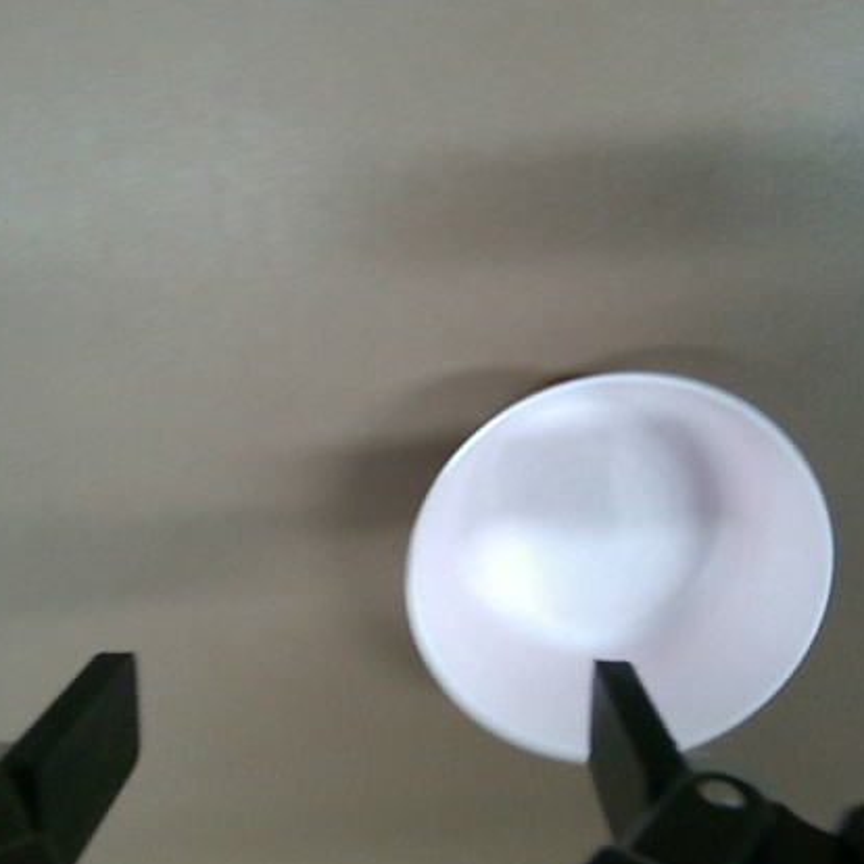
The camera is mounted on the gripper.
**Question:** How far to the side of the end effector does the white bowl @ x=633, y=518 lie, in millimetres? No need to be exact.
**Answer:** right 80 mm

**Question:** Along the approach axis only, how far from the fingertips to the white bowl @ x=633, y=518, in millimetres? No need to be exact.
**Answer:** 99 mm

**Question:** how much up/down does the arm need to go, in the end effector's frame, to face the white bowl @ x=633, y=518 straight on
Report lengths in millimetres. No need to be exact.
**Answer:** up 16 mm

